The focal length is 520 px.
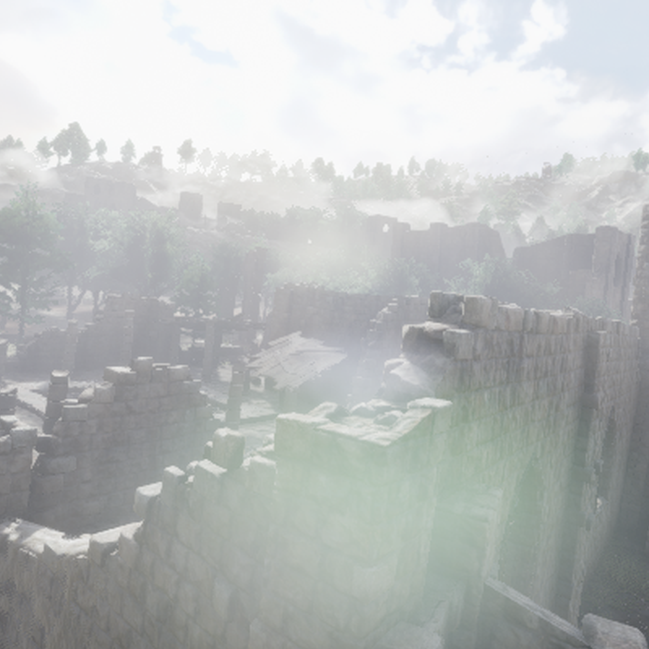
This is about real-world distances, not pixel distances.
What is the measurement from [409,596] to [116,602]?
4944 mm

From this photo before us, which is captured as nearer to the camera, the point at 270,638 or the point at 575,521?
the point at 270,638

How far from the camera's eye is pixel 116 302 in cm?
3449

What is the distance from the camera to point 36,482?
12473mm

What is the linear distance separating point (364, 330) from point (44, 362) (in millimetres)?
19011

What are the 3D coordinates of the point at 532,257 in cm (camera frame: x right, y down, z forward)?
(2199, -709, 5344)

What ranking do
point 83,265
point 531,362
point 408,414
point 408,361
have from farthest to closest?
point 83,265 → point 531,362 → point 408,361 → point 408,414

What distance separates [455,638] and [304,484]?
3029 millimetres

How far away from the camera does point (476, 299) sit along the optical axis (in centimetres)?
675

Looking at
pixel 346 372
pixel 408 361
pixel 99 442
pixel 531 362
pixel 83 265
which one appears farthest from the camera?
pixel 83 265

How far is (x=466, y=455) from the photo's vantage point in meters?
7.08

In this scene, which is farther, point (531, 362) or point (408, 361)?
point (531, 362)

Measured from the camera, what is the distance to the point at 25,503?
12.0 m

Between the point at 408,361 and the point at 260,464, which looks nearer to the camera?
the point at 260,464

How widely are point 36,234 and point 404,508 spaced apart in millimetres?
40297

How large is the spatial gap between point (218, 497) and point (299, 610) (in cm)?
182

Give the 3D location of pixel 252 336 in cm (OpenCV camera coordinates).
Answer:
(-736, 123, 5427)

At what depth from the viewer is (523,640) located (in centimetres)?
624

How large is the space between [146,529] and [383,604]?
403 cm

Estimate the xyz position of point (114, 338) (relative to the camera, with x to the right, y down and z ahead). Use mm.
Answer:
(-13698, 875, 34725)

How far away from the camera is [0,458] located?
1144cm

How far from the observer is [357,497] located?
4.81m

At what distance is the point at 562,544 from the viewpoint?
1264 cm
